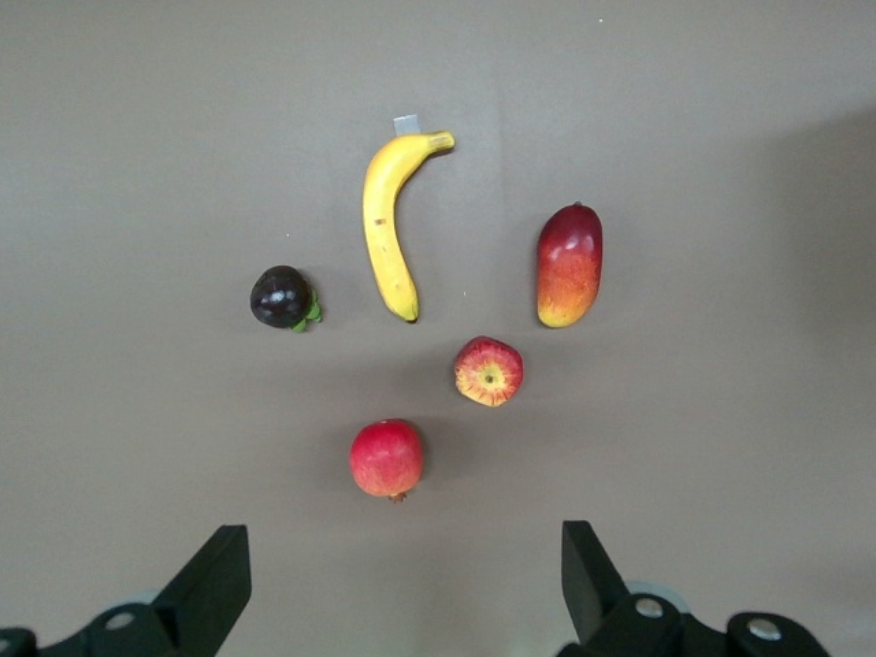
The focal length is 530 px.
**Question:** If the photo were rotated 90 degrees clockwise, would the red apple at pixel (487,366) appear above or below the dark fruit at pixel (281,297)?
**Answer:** Below

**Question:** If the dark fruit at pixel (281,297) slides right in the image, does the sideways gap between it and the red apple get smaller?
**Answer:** Yes

